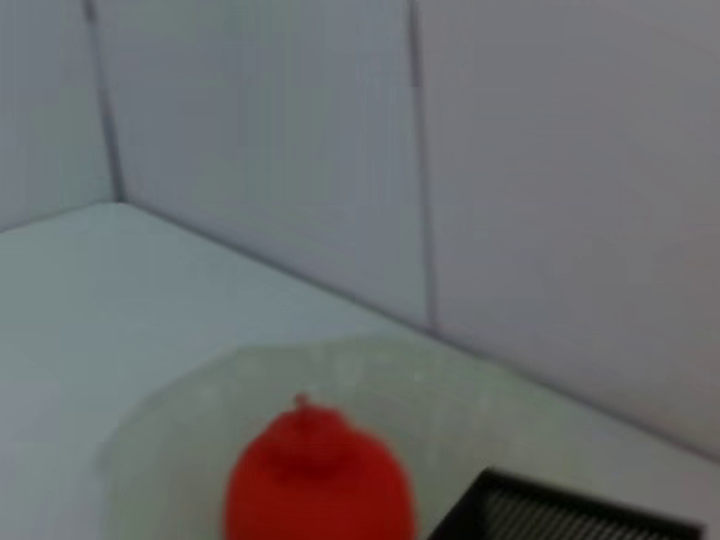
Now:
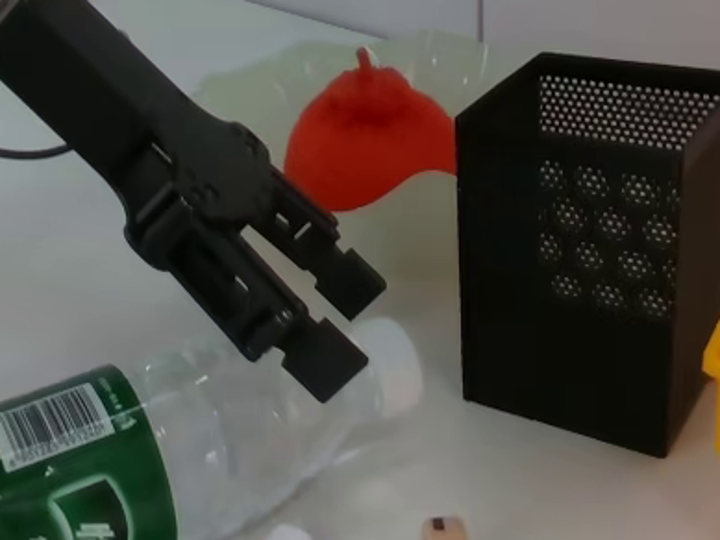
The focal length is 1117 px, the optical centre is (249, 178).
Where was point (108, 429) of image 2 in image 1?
out of view
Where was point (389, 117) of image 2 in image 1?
[333, 469]
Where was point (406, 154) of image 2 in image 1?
[351, 515]
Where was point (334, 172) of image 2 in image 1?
[273, 536]
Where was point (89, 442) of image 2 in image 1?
out of view
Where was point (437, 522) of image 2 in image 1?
out of view
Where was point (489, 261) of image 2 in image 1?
out of view
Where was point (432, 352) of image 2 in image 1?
out of view
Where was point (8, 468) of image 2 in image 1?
out of view
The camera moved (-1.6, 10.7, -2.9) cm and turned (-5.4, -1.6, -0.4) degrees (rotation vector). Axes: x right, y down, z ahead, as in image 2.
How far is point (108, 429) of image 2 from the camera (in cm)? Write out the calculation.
In image 1: out of view, so can't triangulate
Depth by eye ≈ 31.8 cm
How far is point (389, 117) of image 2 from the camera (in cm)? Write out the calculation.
In image 1: (333, 469)
Lens distortion: small
Without the rotation = (333, 469) rotated by (5.4, 1.6, 0.4) degrees = (361, 360)
Disparity in y = 360 − 117 = 243 px
Pixels from centre = 360 − 178 = 182 px
Depth = (focal length × move down − pixels from centre × move ahead) / disparity = (1117 × 10.7 − 182 × (-2.9)) / 243 = (11951.9 − (-527.8)) / 243 = 12479.7 / 243 = 51.4 cm
